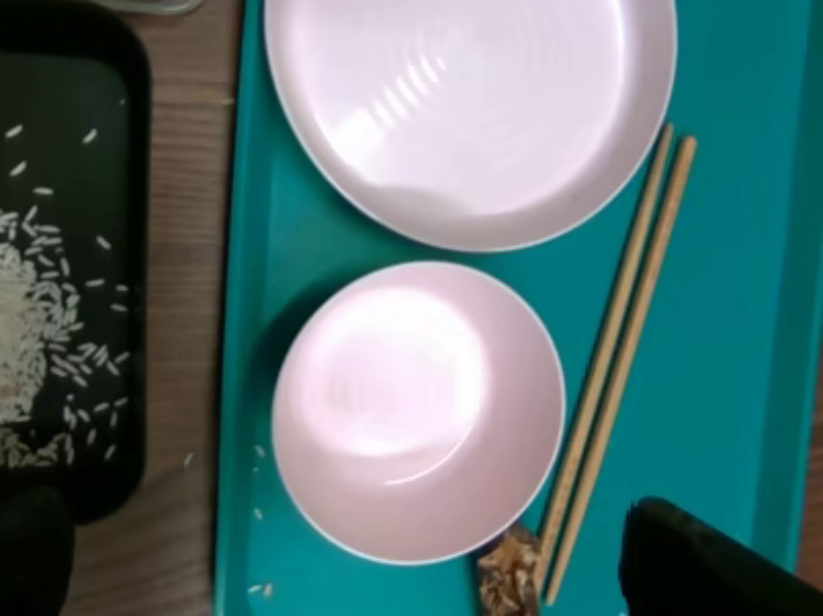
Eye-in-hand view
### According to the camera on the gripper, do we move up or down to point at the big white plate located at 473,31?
up

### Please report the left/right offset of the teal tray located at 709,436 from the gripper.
18.9cm to the right

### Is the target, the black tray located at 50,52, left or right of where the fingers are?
left

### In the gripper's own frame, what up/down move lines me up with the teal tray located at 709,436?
15.1cm down

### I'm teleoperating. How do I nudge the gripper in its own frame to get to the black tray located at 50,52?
11.7cm to the left, 4.1cm up, 20.1cm forward

